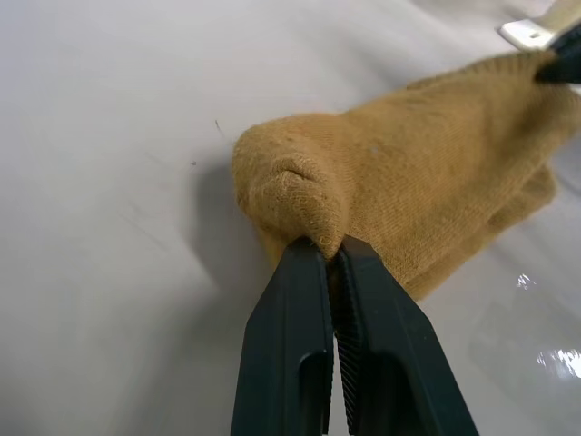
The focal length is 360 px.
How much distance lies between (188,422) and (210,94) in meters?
0.127

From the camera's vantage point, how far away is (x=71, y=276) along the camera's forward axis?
0.098m

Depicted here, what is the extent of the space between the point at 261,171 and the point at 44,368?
74 millimetres

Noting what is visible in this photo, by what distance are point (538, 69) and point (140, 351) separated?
209 millimetres

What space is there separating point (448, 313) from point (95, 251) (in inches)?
4.54

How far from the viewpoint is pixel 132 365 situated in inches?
3.52

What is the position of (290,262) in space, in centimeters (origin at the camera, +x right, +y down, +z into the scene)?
(0.0, 0.9, 7.7)

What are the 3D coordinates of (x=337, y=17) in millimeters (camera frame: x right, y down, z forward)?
(31, -140, 244)

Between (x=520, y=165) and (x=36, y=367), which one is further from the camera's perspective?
(x=520, y=165)

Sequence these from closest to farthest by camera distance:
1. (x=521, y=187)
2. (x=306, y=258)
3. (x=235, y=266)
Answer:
(x=306, y=258), (x=235, y=266), (x=521, y=187)

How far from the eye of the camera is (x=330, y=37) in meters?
0.223

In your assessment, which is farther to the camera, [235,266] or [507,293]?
[507,293]

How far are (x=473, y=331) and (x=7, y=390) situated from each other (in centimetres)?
13.5

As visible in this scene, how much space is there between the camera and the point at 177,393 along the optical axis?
8.8cm

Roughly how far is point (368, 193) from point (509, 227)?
0.080 m

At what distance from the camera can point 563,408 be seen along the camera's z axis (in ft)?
0.389

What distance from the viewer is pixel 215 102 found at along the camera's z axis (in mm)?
155

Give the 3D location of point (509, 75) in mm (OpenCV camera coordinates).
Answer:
(106, -70, 172)

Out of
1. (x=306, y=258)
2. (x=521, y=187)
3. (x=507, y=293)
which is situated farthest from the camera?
(x=521, y=187)

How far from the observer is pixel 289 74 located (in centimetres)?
18.4

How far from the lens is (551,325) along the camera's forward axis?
0.138 meters

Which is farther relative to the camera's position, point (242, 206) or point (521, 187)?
point (521, 187)

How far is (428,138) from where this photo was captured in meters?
0.137
